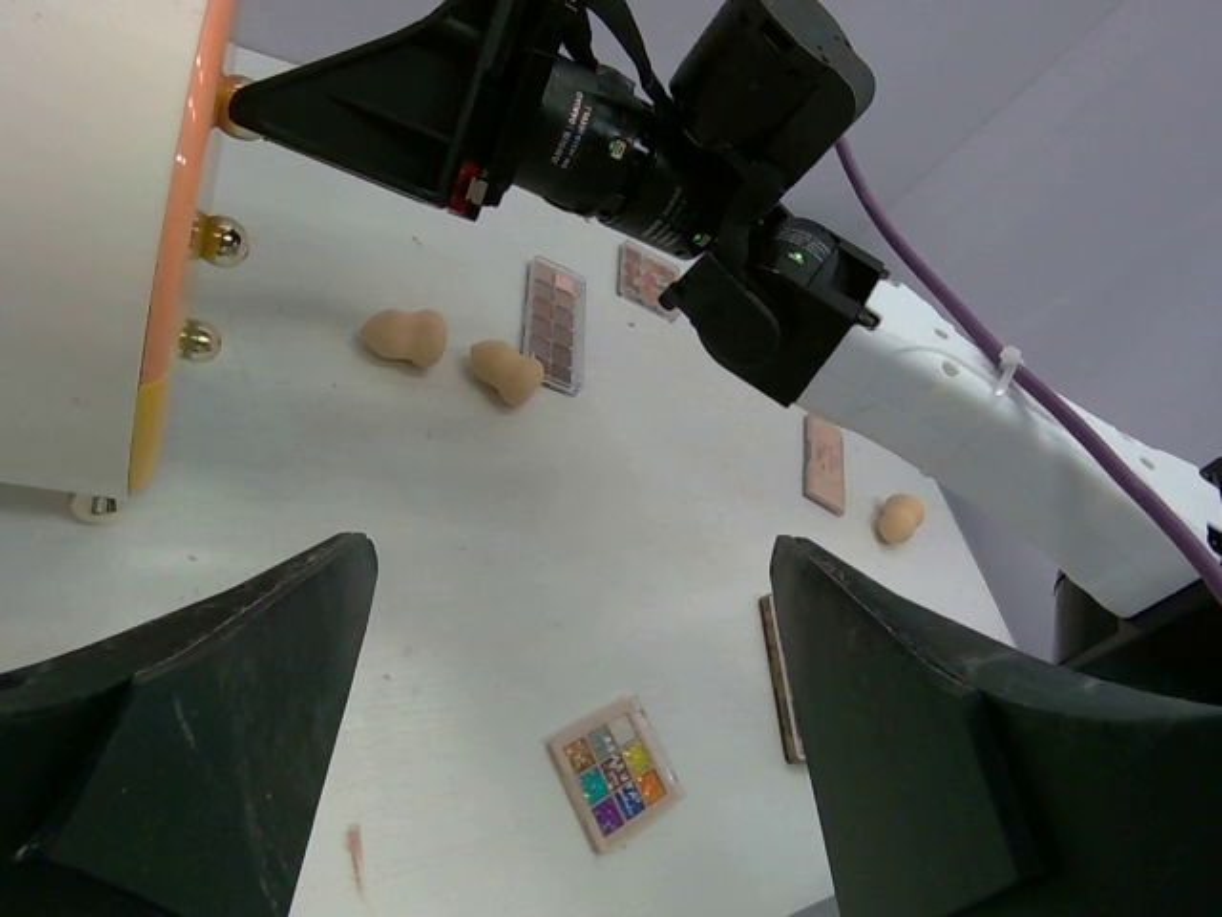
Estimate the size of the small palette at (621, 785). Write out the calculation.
Actual size ≈ 7.4 cm
Edges: (587, 717), (643, 828)
Apparent size = √((643 - 587)² + (828 - 717)²) = 124 px
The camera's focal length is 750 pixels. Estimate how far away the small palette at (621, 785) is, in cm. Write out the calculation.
Depth = focal length × actual size / apparent size = 750 × 7.4 / 124 = 44.8 cm
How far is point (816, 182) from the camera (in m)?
0.912
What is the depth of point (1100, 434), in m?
0.325
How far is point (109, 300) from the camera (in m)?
0.229
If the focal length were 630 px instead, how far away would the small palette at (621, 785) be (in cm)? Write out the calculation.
Depth = focal length × actual size / apparent size = 630 × 7.4 / 124 = 37.6 cm
